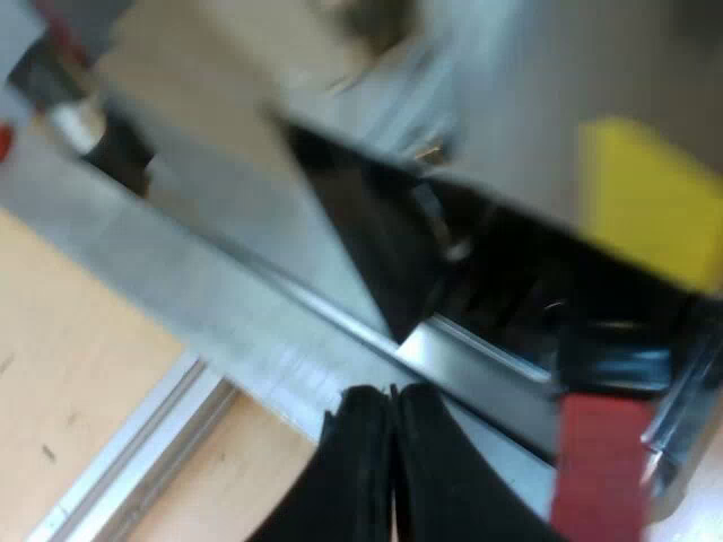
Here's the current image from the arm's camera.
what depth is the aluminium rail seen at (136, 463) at 34.1 centimeters
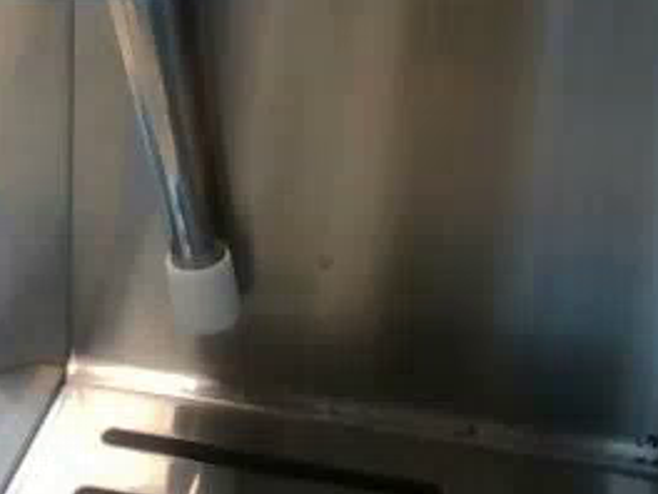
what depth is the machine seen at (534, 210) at 28.0 centimeters
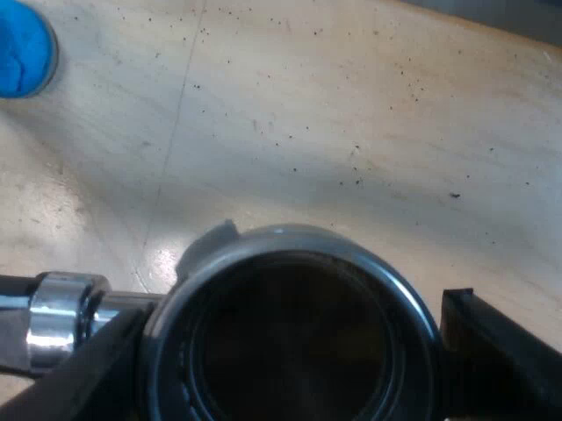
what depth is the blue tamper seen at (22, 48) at 26.6 centimeters
